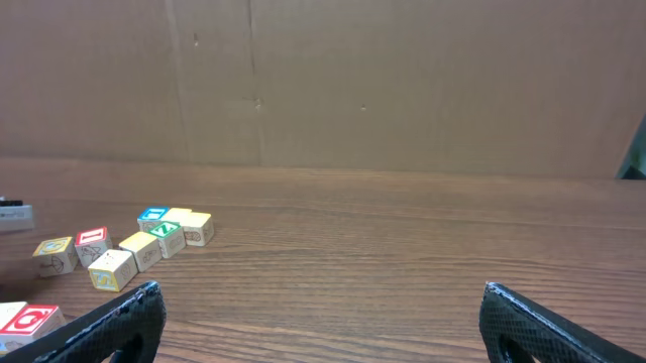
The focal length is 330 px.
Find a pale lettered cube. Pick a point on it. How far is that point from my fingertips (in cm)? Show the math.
Where the fingertips would meet: at (319, 300), depth ≈ 9.5 cm
Pale lettered cube: at (113, 268), depth ≈ 33.3 cm
Forward = object depth − fingertip depth = 33.3 − 9.5 = 23.8 cm
Right of the fingertips ≈ -21.1 cm
Down from the fingertips ≈ 5.6 cm
Straight-line distance = √(forward² + right² + down²) = √(23.8² + (-21.1)² + 5.6²) = 32.3 cm
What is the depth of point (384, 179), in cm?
59.0
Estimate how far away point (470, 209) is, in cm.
49.8
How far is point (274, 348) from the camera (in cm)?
28.3
